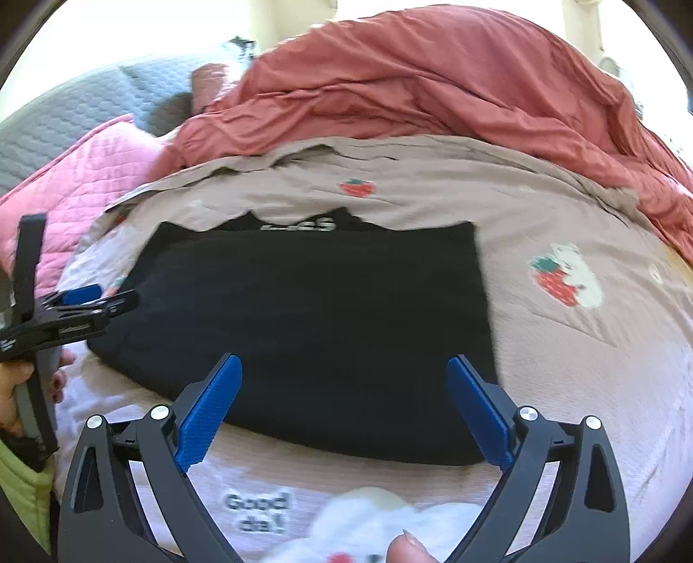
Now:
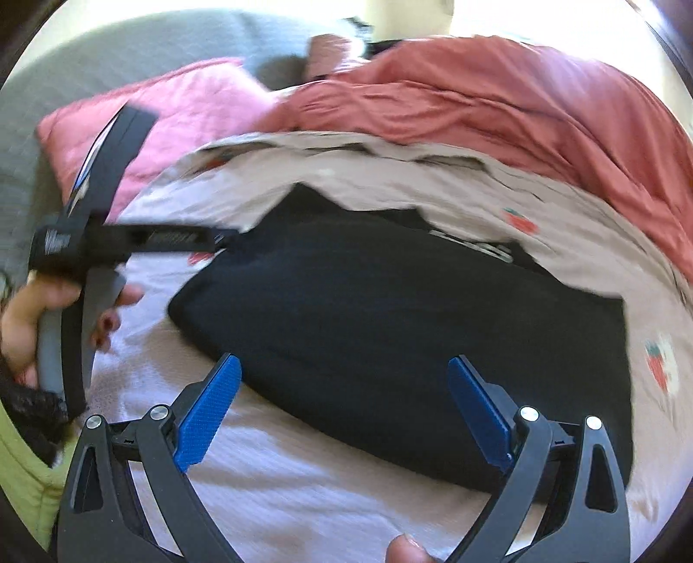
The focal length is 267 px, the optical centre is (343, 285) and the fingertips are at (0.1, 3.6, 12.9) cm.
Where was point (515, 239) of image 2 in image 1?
[344, 206]
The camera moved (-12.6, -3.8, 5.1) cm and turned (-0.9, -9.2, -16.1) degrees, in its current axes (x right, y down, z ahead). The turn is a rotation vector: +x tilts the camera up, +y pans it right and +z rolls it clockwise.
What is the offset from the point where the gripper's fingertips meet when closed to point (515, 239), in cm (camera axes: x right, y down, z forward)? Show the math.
In image 1: (344, 206)
Lens distortion: too large to triangulate
Depth by eye ≈ 26.4 cm
Right of the camera ≈ 20.3 cm
Down from the camera ≈ -5.4 cm
Offset = (right, down, depth) − fingertips = (20.3, -5.4, 26.4) − (0.1, 3.6, 12.9) = (20.2, -9.0, 13.5) cm
Between the fingers? no
